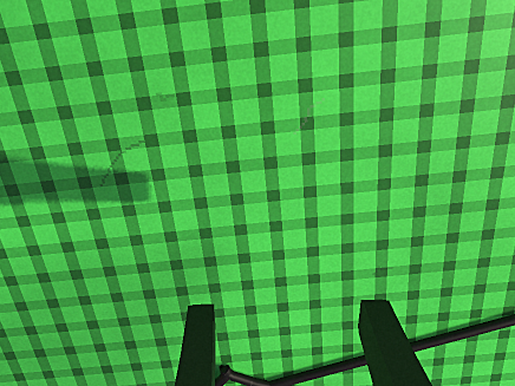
* **left or right from the jaws to the spot at (396, 286):** right
* **sideways alignment to the spot at (506, 316) (cm; use signs: + is right):** +7.4
* **the spot at (305, 141) sideways distance from gripper (cm; positive means right):** +0.8
* **the spot at (396, 286) forward offset from the fingertips along the gripper's axis (cm):** 4.8
* **wrist cam up-down from the gripper's centerline to the spot at (305, 141) (cm; use signs: + is up):** +1.7
